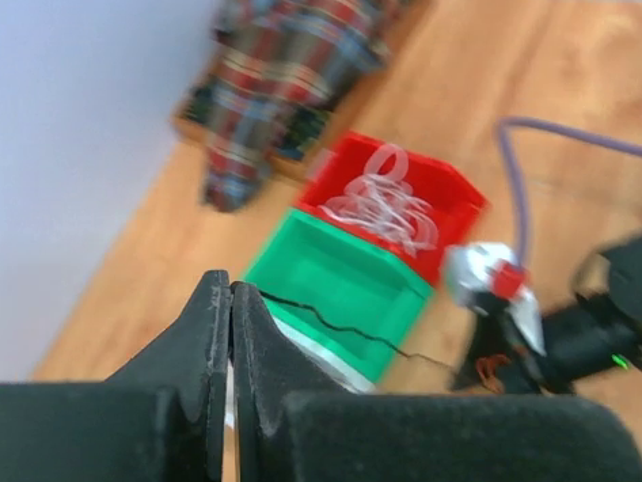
Q: How much distance separates the camera from point (x=569, y=236)? Use inches.
A: The range from the camera to point (x=569, y=236) is 26.7 inches.
Q: what is distance of point (x=350, y=397) to the camera
Use inches.
A: In this image, the depth of point (x=350, y=397) is roughly 1.4 inches.
Q: the depth at point (x=440, y=124)? Use inches.
A: From where the picture was taken, point (x=440, y=124) is about 31.2 inches away.
Q: From the camera's point of view, which is nearer: point (x=201, y=158) or point (x=247, y=126)?
A: Of point (x=247, y=126) and point (x=201, y=158), the one nearer the lens is point (x=247, y=126).
Q: In this picture, how far from the camera is point (x=504, y=196)? Use inches.
A: The camera's distance to point (x=504, y=196) comes out to 28.4 inches.
